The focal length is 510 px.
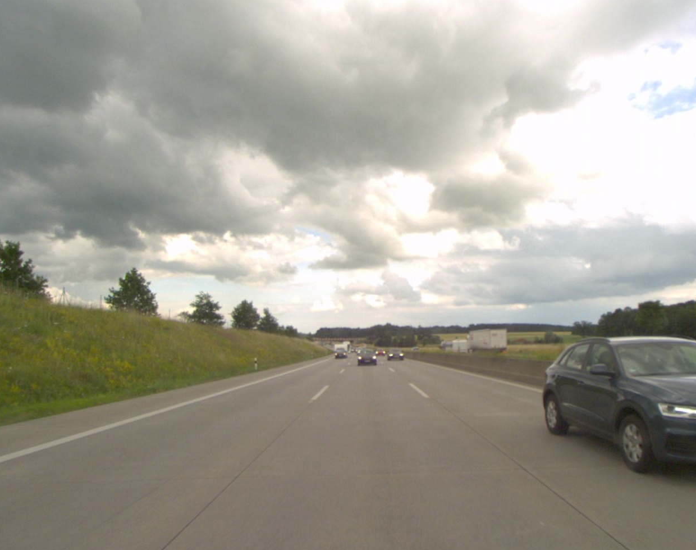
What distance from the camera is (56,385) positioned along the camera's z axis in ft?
68.2

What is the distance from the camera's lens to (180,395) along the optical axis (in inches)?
782

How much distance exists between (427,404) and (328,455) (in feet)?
21.9

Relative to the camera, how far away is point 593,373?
8.33m

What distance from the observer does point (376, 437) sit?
9028 mm

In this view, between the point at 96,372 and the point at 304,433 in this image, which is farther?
the point at 96,372

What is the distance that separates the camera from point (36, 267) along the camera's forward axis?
135 ft

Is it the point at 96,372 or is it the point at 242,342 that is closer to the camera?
the point at 96,372

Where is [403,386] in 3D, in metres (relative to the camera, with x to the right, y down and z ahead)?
(2.31, 4.56, 20.24)

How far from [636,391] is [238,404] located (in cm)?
1127

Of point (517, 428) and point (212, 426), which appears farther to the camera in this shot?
point (212, 426)

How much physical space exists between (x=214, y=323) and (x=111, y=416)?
196 ft

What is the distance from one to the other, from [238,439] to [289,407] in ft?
16.6

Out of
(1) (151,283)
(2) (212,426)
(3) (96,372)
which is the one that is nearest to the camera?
(2) (212,426)

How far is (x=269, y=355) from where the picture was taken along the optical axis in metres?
68.5

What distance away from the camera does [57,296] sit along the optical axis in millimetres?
35732

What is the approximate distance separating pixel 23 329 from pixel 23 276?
59.8ft

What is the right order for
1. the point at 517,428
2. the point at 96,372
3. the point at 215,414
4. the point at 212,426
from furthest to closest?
the point at 96,372 > the point at 215,414 > the point at 212,426 > the point at 517,428

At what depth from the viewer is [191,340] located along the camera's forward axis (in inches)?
1793

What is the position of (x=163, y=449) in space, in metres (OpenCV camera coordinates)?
(-3.17, 3.03, 8.60)

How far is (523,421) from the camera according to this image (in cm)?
1033

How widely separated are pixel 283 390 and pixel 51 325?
16.2m

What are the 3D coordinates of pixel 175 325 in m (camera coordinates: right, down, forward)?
(-17.33, 5.26, 52.38)
